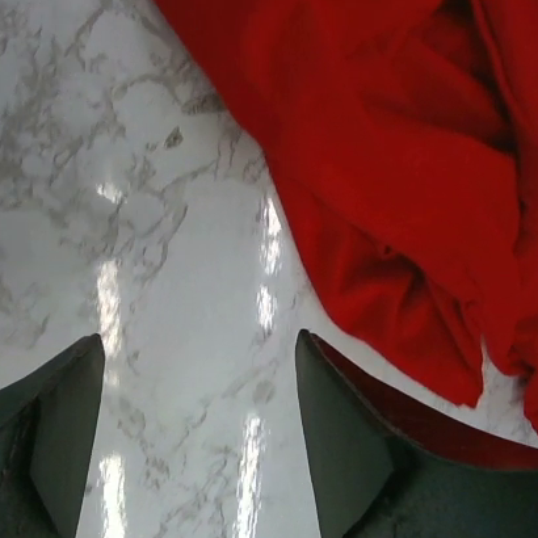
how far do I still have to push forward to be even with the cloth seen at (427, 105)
4.1 in
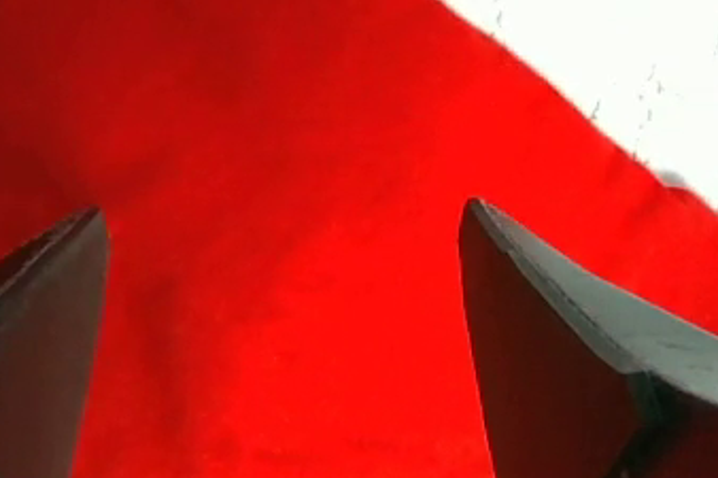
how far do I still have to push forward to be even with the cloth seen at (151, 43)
1.1 in
